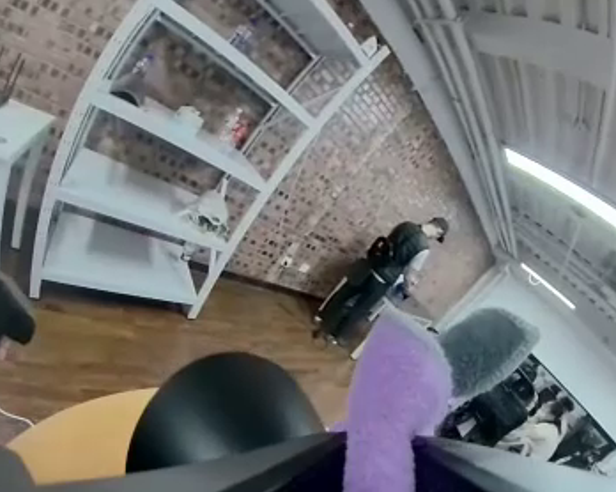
nearer the camera? the spot at pixel (211, 84) or the spot at pixel (344, 354)
Tell me briefly. Answer: The nearer one is the spot at pixel (211, 84).
nearer the camera? the spot at pixel (489, 248) or the spot at pixel (199, 269)
Tell me briefly. Answer: The nearer one is the spot at pixel (199, 269).
nearer the camera? the spot at pixel (539, 441) or the spot at pixel (576, 151)
Tell me briefly. Answer: The nearer one is the spot at pixel (539, 441).
What is the distance between the camera and the spot at pixel (215, 227)? Tell me briefly. Answer: I'd estimate 1.59 metres.
